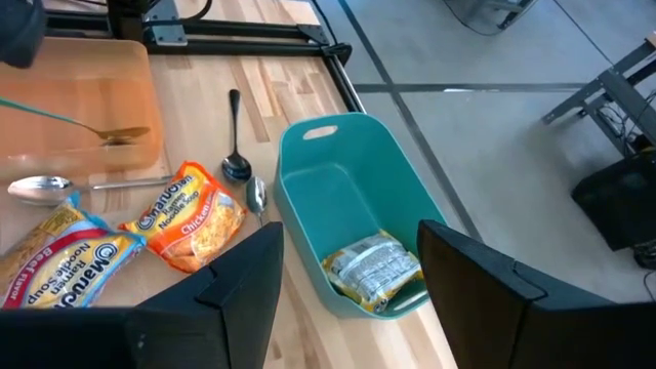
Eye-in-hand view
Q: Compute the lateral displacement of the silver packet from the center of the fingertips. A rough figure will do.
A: It comes to 0.05 metres to the right.
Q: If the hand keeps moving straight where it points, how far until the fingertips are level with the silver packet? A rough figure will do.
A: About 0.28 metres along the axis.
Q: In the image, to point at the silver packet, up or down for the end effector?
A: Down.
